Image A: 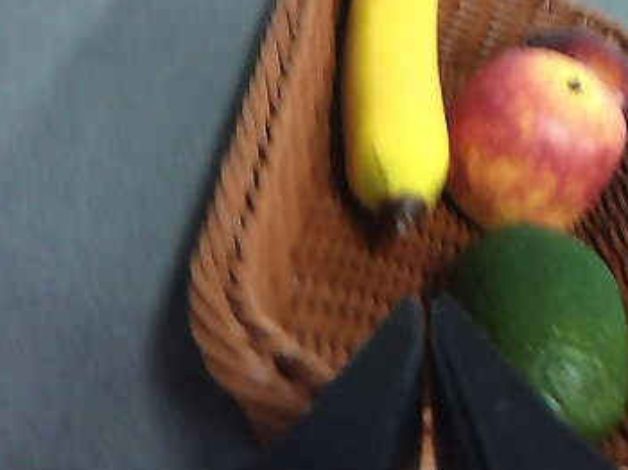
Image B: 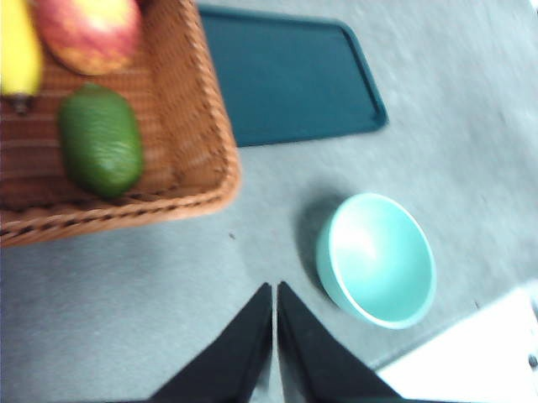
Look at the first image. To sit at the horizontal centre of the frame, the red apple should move left.
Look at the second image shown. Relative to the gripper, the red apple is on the left.
